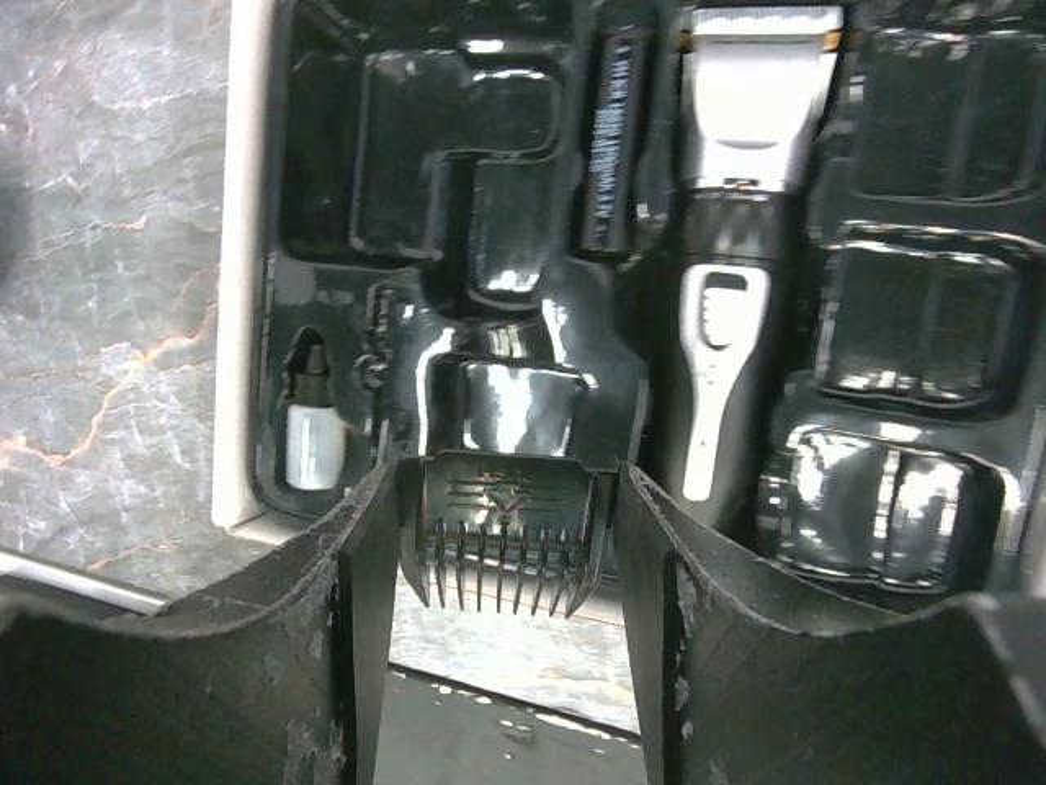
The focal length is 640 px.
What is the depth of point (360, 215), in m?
0.262
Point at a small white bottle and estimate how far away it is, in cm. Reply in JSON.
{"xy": [314, 424], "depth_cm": 23.3}
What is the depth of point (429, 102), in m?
0.251
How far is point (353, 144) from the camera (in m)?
0.257
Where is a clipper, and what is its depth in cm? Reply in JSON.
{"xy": [760, 64], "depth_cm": 19.1}
